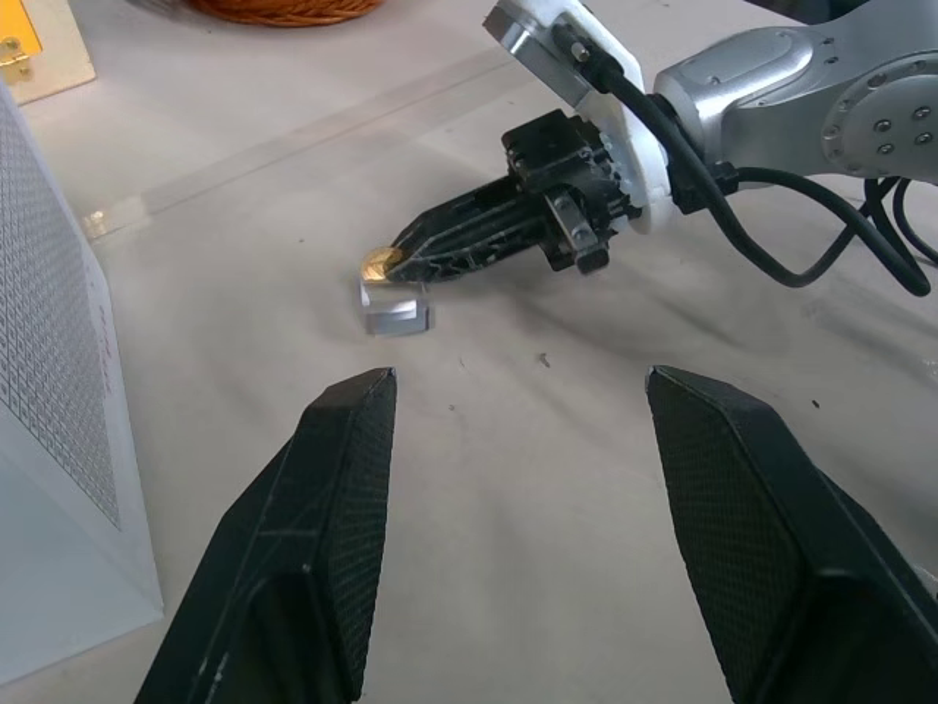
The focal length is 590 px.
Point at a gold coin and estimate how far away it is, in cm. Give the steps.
Location: (383, 257)
Edges: (366, 280), (391, 248)
Size in pixels = sqrt((391 - 366)^2 + (280 - 248)^2) = 41 px
Physical size: about 1.9 cm
Depth = focal length * physical size / size in pixels = 590 * 1.9 / 41 = 27.3 cm
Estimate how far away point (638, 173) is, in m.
0.22
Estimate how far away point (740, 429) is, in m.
0.07
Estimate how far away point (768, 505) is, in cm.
6.3
